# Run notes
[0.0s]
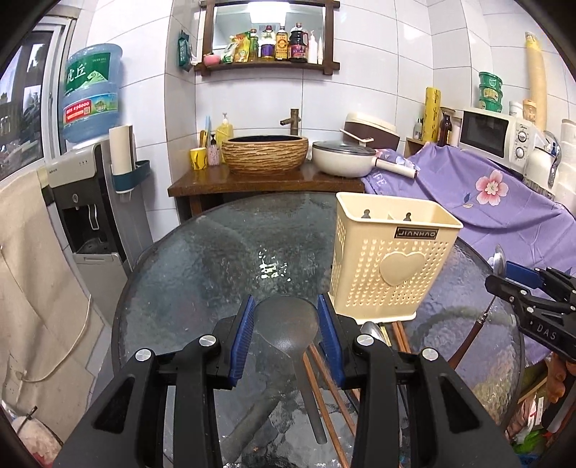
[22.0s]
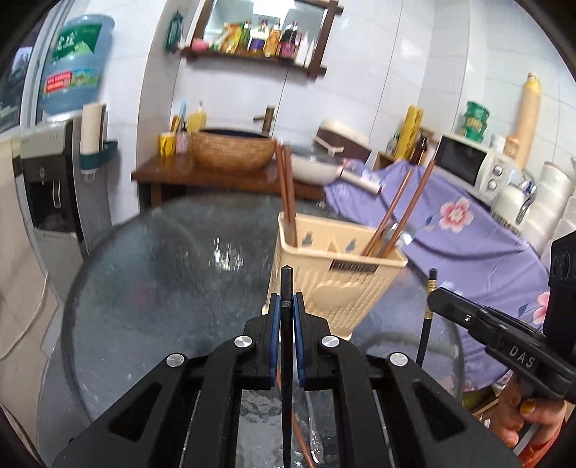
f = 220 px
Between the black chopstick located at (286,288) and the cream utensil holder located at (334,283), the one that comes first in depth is the black chopstick.
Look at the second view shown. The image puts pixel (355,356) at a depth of 6.8 centimeters.
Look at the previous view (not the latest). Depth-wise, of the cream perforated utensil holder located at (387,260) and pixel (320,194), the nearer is the cream perforated utensil holder located at (387,260).
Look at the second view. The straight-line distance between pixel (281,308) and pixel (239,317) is 21.0 centimeters.
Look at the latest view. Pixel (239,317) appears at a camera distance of 29.9 centimeters.
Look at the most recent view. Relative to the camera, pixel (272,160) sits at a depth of 109.9 centimeters.
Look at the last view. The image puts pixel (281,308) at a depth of 11.3 centimeters.
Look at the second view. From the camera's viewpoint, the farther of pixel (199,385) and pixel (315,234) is pixel (315,234).
